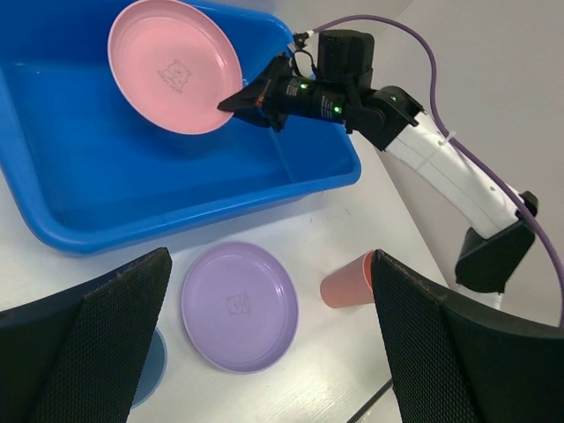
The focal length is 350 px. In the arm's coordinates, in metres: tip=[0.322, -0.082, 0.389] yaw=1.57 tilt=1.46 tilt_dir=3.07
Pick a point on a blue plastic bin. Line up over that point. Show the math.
Blue plastic bin: pixel (100, 180)
Where the gripper would land: (115, 362)
Error right in the picture ≈ -0.080 m
Error up in the picture ≈ 0.239 m
Picture right, in the arm's axes = (cos(yaw), sin(yaw)) = (cos(1.57), sin(1.57)) = (0.001, 1.000)
Picture up, in the arm's axes = (-sin(yaw), cos(yaw)) = (-1.000, 0.001)
Move = error right × picture right + error up × picture up = -0.080 × (0.001, 1.000) + 0.239 × (-1.000, 0.001) = (-0.239, -0.080) m
Target = tip + move = (0.322, -0.082) + (-0.239, -0.080) = (0.083, -0.162) m
Length of the move = √((-0.239)² + (-0.080)²) = 0.252 m
Lined up before moving (within 0.02 m)? 0.252 ≥ 0.02, so no
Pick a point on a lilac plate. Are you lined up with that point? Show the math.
Lilac plate: pixel (240, 300)
Where the gripper would land: (115, 362)
Error right in the picture ≈ 0.160 m
Error up in the picture ≈ 0.106 m
Picture right, in the arm's axes = (cos(yaw), sin(yaw)) = (cos(1.57), sin(1.57)) = (0.001, 1.000)
Picture up, in the arm's axes = (-sin(yaw), cos(yaw)) = (-1.000, 0.001)
Move = error right × picture right + error up × picture up = 0.160 × (0.001, 1.000) + 0.106 × (-1.000, 0.001) = (-0.106, 0.160) m
Target = tip + move = (0.322, -0.082) + (-0.106, 0.160) = (0.216, 0.078) m
Length of the move = √((-0.106)² + 0.160²) = 0.192 m
Lined up (within 0.02 m)? 0.192 ≥ 0.02, so no
